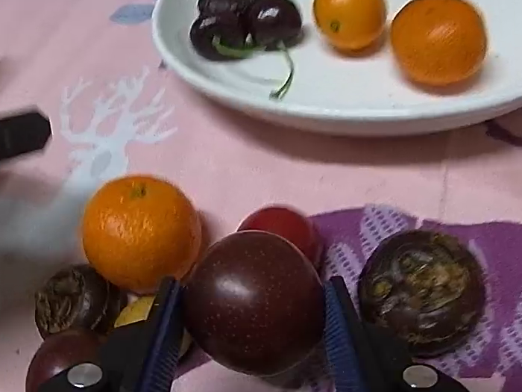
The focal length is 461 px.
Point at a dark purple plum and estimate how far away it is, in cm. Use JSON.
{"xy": [256, 300], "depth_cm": 11.0}
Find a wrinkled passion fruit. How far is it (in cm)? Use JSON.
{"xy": [423, 289], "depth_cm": 12.8}
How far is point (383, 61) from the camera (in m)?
0.213
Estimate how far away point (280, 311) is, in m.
0.111
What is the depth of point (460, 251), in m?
0.133
